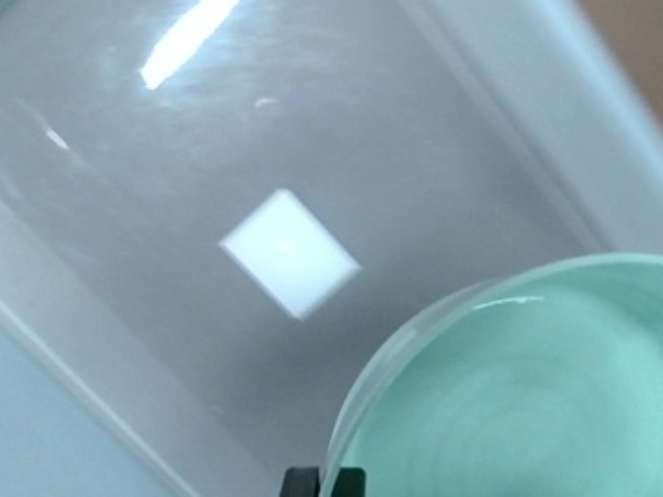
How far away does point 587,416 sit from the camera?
20.6 centimetres

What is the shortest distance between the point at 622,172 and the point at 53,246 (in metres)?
0.221

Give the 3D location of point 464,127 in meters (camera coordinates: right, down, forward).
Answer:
(0.055, -0.049, 0.292)

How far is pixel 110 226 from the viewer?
0.297 m

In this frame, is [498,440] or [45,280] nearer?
[498,440]

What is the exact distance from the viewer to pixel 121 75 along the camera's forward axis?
0.929 feet

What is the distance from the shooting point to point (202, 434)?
1.050 feet

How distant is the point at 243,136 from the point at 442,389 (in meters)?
0.137

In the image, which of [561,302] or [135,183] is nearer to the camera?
[561,302]

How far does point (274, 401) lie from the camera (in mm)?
318

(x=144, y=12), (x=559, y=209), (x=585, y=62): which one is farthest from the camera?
(x=559, y=209)

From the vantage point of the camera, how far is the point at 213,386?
0.315 m

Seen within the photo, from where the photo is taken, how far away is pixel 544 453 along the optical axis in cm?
20.8

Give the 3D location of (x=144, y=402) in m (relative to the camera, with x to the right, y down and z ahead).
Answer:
(-0.080, 0.066, 0.316)

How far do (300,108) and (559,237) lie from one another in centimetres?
12.2

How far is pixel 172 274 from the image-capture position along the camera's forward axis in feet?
0.993

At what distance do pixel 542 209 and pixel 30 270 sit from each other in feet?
0.700

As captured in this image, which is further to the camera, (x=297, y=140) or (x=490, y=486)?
(x=297, y=140)

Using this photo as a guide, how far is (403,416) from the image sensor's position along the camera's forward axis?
206 mm

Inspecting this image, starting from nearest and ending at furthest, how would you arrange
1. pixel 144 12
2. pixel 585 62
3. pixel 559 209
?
1. pixel 585 62
2. pixel 144 12
3. pixel 559 209

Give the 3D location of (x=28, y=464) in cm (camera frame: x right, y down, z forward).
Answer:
(-10.8, 7.7, 26.4)

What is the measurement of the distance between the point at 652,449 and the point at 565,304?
0.168ft

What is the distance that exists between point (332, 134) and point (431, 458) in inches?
5.43
